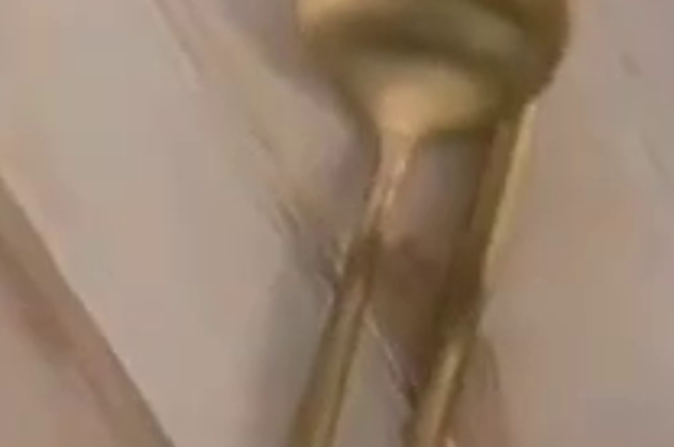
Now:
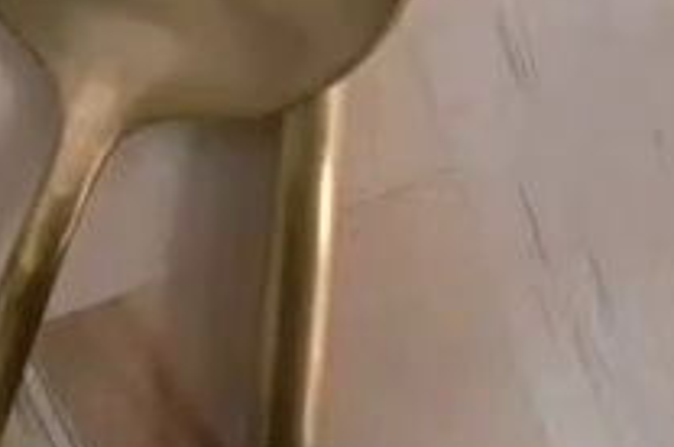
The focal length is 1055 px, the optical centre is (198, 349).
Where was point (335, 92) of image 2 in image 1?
[525, 109]
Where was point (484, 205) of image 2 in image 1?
[623, 153]
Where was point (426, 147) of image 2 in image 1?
[579, 122]
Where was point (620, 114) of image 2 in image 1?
out of view
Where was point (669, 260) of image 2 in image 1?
out of view
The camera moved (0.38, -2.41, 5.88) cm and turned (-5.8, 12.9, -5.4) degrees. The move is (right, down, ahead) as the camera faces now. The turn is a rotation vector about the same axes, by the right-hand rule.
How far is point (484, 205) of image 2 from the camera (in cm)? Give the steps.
In image 1: (623, 153)
Lens distortion: small
Without the rotation = (623, 153) rotated by (5.8, -12.9, 5.4) degrees = (392, 85)
Disparity in y = 85 - 205 = -120 px
Pixels from centre = 85 - 349 = -264 px
Depth = (focal length · move down - pixels from centre · move ahead) / disparity = (1055 · (-2.41) - (-264) · 5.88) / (-120) = (-2542.55 - (-1552.32)) / (-120) = -990.23 / (-120) = 8.3 cm
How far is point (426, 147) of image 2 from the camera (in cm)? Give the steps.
In image 1: (579, 122)
Lens distortion: small
Without the rotation = (579, 122) rotated by (5.8, -12.9, 5.4) degrees = (357, 48)
Disparity in y = 48 - 147 = -99 px
Pixels from centre = 48 - 349 = -301 px
Depth = (focal length · move down - pixels from centre · move ahead) / disparity = (1055 · (-2.41) - (-301) · 5.88) / (-99) = (-2542.55 - (-1769.88)) / (-99) = -772.67 / (-99) = 7.8 cm
